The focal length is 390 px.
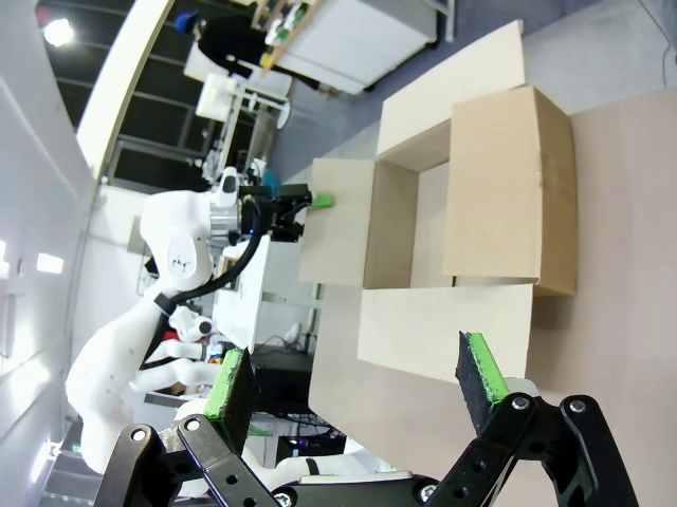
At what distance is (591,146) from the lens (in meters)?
0.421

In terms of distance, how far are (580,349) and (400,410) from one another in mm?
417

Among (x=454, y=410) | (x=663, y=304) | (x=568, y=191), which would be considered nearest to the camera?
(x=663, y=304)

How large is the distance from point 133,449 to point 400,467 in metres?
0.696

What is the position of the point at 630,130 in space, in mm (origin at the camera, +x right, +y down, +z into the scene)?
(375, -170, 360)

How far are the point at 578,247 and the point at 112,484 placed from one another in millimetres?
516

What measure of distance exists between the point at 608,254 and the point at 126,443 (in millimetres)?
490

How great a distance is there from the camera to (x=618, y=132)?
1.244 ft

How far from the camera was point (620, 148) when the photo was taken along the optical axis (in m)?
0.375

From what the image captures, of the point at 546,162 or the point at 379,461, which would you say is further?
the point at 379,461

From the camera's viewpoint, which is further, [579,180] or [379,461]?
[379,461]

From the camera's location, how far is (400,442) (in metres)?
0.694

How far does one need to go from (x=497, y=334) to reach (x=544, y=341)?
0.304 feet

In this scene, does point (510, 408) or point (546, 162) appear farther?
point (546, 162)

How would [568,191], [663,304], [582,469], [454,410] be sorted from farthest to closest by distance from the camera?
[454,410] → [568,191] → [663,304] → [582,469]

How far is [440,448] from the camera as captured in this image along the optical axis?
1.901 feet

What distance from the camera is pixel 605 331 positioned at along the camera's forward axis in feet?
1.198

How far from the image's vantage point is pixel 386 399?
784 mm

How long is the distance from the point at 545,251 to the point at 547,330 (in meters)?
0.130

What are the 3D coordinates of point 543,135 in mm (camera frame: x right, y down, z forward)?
(252, -155, 397)

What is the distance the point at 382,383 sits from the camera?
0.816m

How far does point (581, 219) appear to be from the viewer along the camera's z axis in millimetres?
427

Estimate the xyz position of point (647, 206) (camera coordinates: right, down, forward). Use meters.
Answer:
(0.362, -0.068, 0.334)
